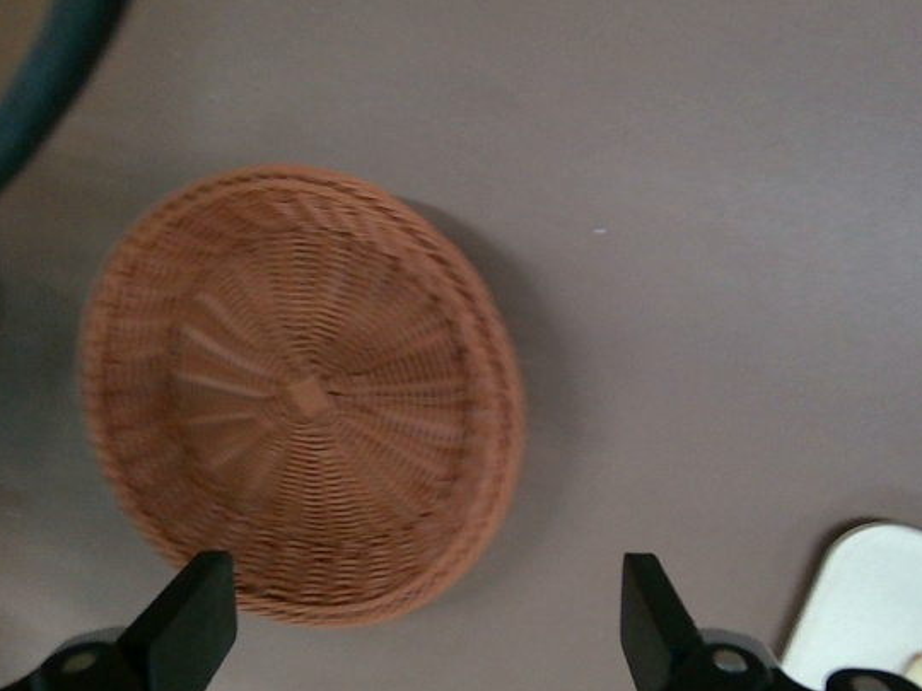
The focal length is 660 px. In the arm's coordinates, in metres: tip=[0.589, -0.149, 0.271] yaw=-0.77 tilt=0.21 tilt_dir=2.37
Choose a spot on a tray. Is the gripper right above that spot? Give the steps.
Tray: at (898, 589)
Where the gripper would land: (548, 363)
Gap right in the picture ≈ 0.216 m
Gap up in the picture ≈ -0.135 m
Picture right, in the arm's axes = (cos(yaw), sin(yaw)) = (cos(-0.77), sin(-0.77)) = (0.718, -0.696)
Picture up, in the arm's axes = (-sin(yaw), cos(yaw)) = (0.696, 0.718)
Move = gap right × picture right + gap up × picture up = 0.216 × (0.718, -0.696) + (-0.135) × (0.696, 0.718) = (0.061, -0.247) m
New position = tip + move = (0.589, -0.149) + (0.061, -0.247) = (0.650, -0.396) m
Distance to move = √(0.061² + (-0.247)²) = 0.254 m
Lined up (within 0.02 m)? 0.254 ≥ 0.02, so no
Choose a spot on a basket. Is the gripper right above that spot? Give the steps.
Basket: at (299, 394)
Where the gripper would land: (548, 363)
Gap right in the picture ≈ -0.163 m
Gap up in the picture ≈ -0.022 m
Picture right, in the arm's axes = (cos(yaw), sin(yaw)) = (cos(-0.77), sin(-0.77)) = (0.718, -0.696)
Picture up, in the arm's axes = (-sin(yaw), cos(yaw)) = (0.696, 0.718)
Move = gap right × picture right + gap up × picture up = -0.163 × (0.718, -0.696) + (-0.022) × (0.696, 0.718) = (-0.132, 0.098) m
New position = tip + move = (0.589, -0.149) + (-0.132, 0.098) = (0.457, -0.051) m
Distance to move = √((-0.132)² + 0.098²) = 0.164 m
Lined up (within 0.02 m)? 0.164 ≥ 0.02, so no
